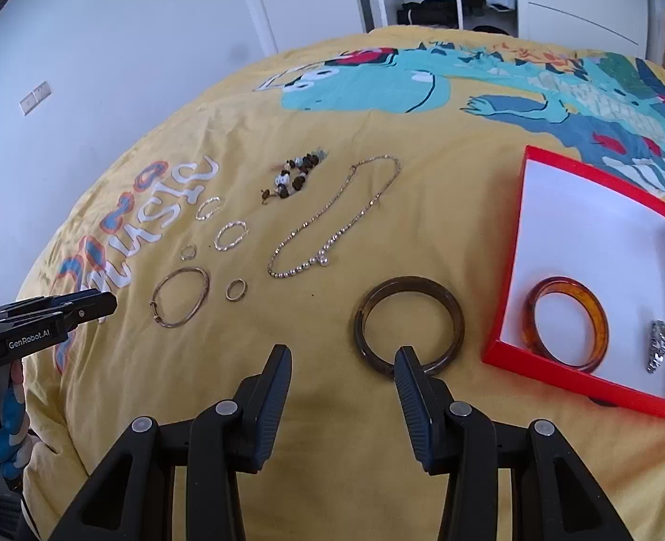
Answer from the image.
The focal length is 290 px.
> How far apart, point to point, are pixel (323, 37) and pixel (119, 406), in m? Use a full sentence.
In the real scene, pixel (323, 37) and pixel (119, 406) are separated by 2.265 m, point to point.
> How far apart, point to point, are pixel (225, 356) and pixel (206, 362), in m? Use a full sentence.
In the real scene, pixel (225, 356) and pixel (206, 362) are separated by 0.018 m, point to point.
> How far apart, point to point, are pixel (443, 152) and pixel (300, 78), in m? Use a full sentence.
In the real scene, pixel (443, 152) and pixel (300, 78) are separated by 0.470 m, point to point.
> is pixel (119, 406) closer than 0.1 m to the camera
No.
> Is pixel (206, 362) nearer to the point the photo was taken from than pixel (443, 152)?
Yes.
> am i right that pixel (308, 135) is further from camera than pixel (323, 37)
No.
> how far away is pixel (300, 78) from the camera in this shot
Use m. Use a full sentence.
In camera coordinates, pixel (300, 78) has a depth of 0.571 m.
